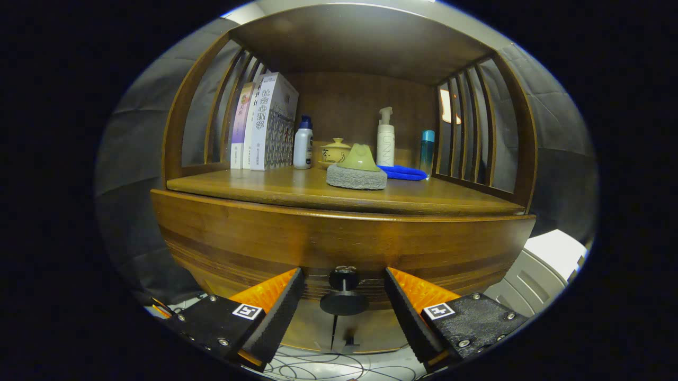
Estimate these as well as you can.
The camera is separated from the spot at pixel 444,82 by 33.7 cm.
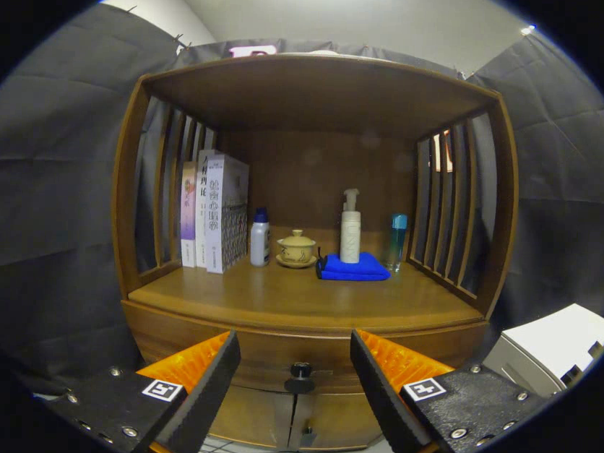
The camera is separated from the spot at pixel 205,261 by 43.2 cm.
